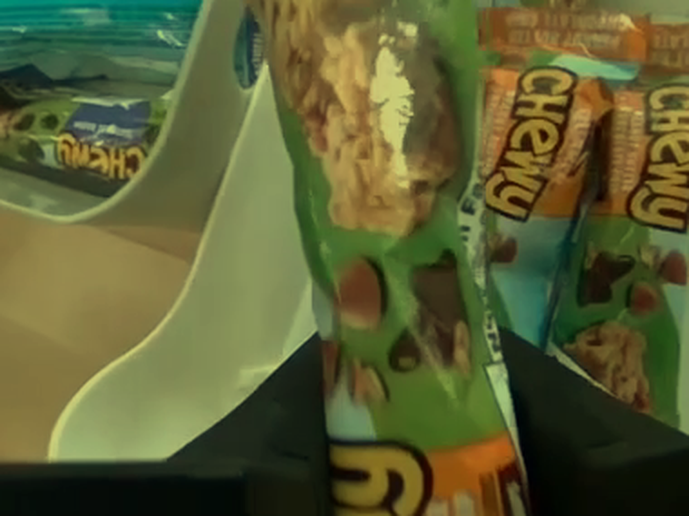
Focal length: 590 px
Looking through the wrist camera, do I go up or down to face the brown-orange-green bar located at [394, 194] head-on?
Go up.
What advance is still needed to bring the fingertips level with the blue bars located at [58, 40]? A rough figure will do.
Roughly 109 mm ahead of the tips.
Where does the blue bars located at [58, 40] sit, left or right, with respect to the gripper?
Left!
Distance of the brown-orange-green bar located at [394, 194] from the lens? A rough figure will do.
That's 60 mm.
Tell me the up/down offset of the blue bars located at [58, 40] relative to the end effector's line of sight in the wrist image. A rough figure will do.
Around 47 mm up, I think.
